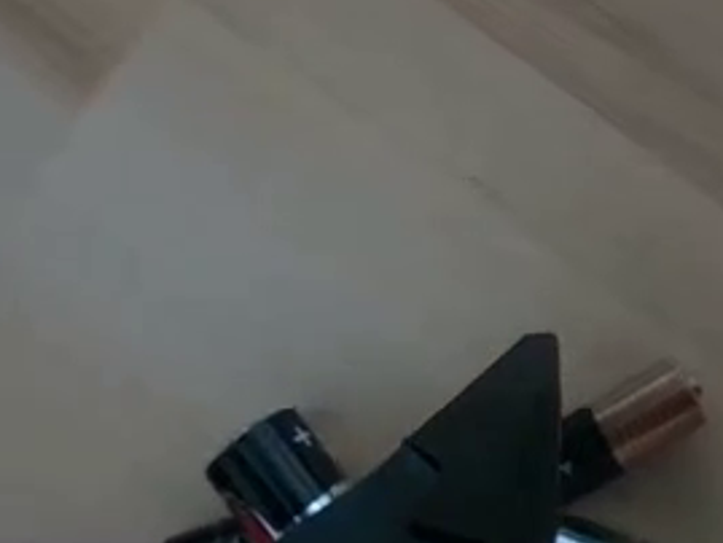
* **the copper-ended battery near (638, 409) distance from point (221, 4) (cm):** 9
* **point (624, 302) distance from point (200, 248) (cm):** 6
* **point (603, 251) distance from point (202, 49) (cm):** 7
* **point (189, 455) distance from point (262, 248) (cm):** 3
